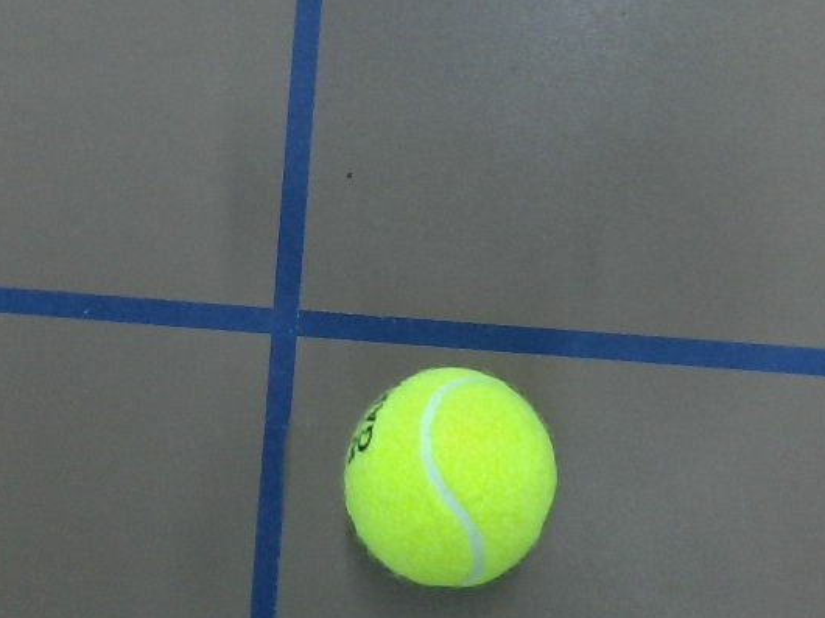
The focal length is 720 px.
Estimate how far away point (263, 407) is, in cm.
27.6
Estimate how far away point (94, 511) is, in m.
0.28
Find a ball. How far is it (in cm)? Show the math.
Location: (452, 472)
Edge pixels: (411, 580), (486, 376)
Apparent size = √((486 - 411)² + (580 - 376)²) = 217 px
Physical size ≈ 6.6 cm
Distance from the camera = focal length · physical size / apparent size = 720 · 6.6 / 217 = 21.9 cm
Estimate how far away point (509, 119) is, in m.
0.27
